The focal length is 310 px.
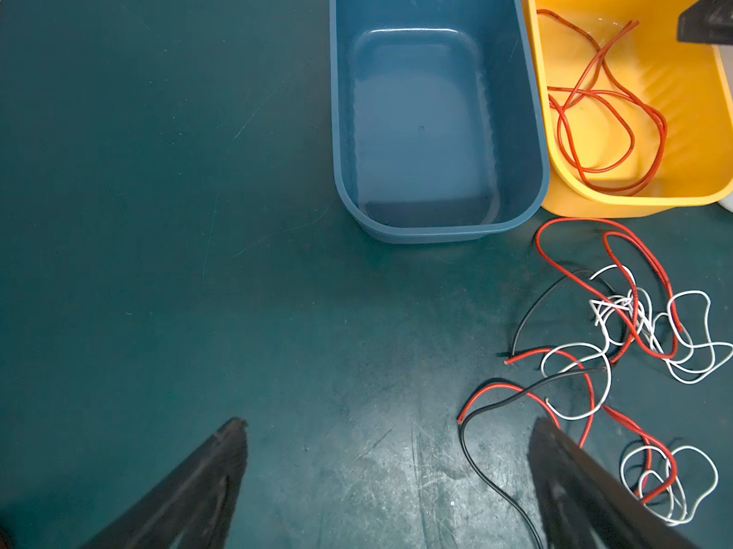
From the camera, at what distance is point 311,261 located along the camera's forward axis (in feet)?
0.93

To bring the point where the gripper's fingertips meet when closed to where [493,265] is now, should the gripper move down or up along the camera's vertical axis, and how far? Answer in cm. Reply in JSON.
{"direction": "up", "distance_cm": 5.6}

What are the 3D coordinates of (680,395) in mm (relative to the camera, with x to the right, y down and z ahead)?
(277, 100, 258)

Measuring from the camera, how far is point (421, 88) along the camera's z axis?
12.04 inches

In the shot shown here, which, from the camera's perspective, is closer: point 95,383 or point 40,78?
point 95,383

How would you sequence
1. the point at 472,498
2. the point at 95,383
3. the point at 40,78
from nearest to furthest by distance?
the point at 472,498
the point at 95,383
the point at 40,78

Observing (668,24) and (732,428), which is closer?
(732,428)

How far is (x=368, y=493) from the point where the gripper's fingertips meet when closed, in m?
0.19

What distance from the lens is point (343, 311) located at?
0.28 meters

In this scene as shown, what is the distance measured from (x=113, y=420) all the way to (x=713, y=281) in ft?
1.78

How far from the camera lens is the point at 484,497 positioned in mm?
249

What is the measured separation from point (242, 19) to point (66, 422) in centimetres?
38.4

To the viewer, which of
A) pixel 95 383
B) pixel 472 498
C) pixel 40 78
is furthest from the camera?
pixel 40 78

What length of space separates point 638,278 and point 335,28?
0.34m

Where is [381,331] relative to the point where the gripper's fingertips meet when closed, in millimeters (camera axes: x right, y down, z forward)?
(9, -2, 176)

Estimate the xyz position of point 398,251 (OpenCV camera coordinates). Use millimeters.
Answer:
(30, -20, 283)

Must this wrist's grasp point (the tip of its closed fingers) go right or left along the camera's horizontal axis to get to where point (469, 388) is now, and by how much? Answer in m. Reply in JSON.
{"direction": "right", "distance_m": 0.084}

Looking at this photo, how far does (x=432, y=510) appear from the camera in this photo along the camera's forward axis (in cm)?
24.8

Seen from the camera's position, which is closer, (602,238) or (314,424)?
(314,424)

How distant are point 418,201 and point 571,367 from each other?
195mm

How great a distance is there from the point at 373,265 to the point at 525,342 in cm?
15.1

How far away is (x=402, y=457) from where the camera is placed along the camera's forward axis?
0.26m

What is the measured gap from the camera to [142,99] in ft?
1.03

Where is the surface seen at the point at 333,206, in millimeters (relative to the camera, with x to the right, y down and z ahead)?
(-30, -60, 291)

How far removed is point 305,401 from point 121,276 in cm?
19.0

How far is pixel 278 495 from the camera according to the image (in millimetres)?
252

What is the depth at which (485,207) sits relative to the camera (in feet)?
0.93
